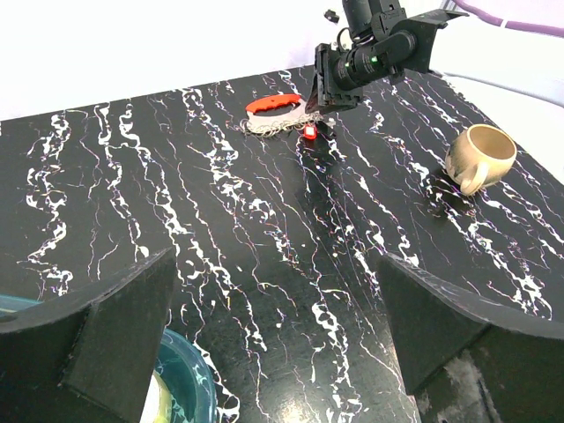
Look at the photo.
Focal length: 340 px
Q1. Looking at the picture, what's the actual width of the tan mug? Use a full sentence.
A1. In reality, the tan mug is 4.6in wide.

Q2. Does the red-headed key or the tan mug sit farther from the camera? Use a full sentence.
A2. Measured from the camera, the farther of the red-headed key and the tan mug is the red-headed key.

